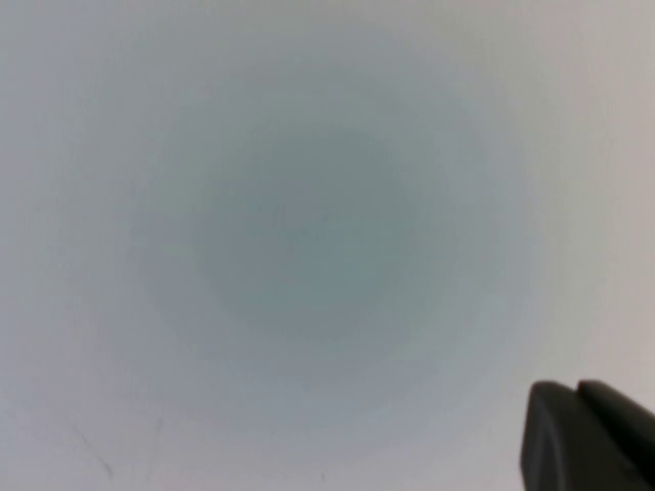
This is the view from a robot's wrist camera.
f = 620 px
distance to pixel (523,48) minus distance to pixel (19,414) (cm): -7.3
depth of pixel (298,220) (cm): 50.4
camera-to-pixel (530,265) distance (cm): 49.0
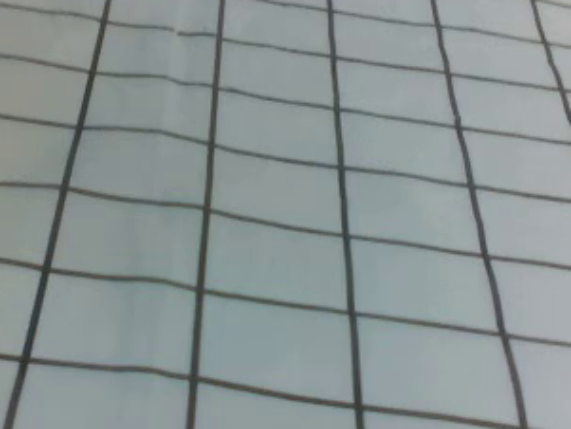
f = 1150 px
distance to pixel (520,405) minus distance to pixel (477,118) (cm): -11.8
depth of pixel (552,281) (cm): 39.4
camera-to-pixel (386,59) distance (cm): 48.5
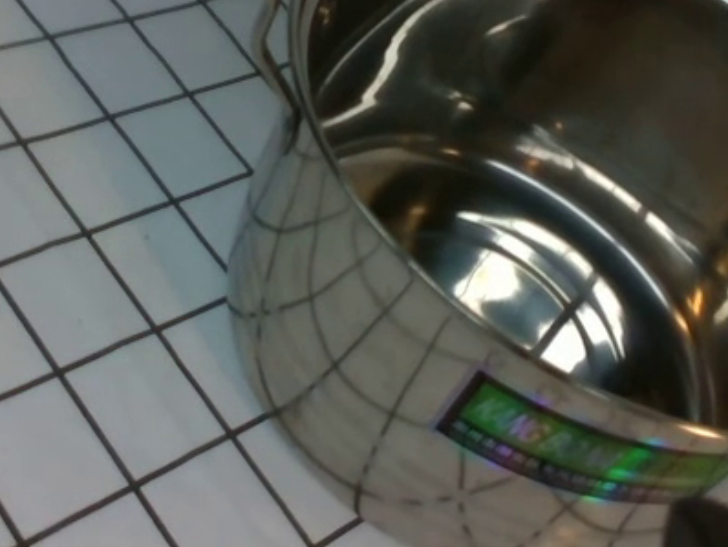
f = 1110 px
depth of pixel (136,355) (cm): 39.0
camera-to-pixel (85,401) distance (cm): 37.4
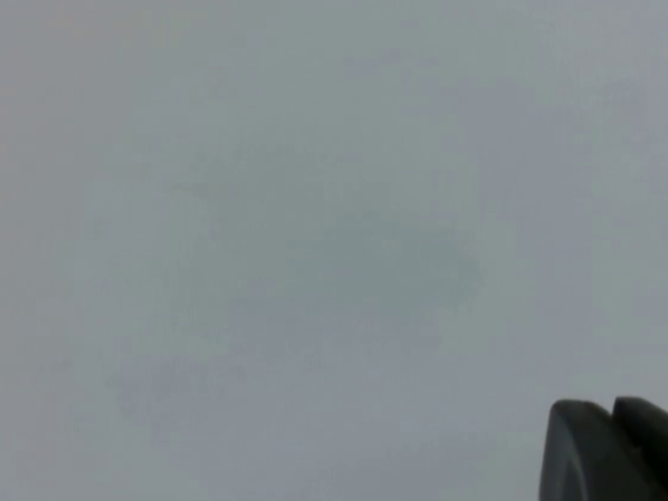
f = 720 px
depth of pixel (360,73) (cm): 32.0
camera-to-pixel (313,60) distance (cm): 32.1
